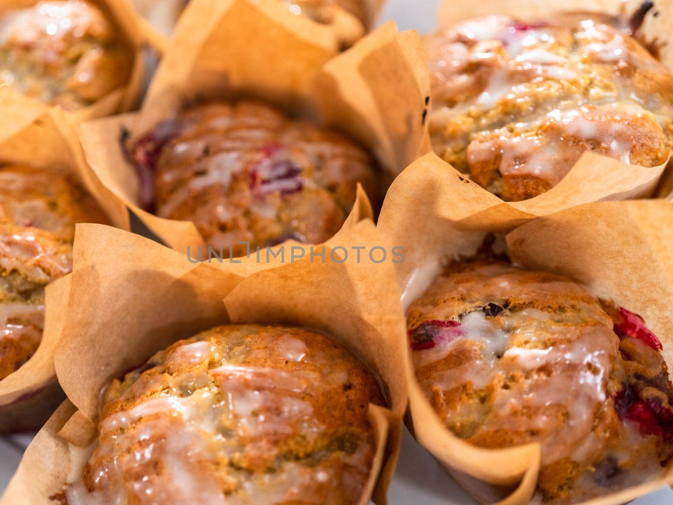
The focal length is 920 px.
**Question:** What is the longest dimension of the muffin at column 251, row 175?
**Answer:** about 6.8 centimetres

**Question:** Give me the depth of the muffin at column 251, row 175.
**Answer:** about 24.8 centimetres

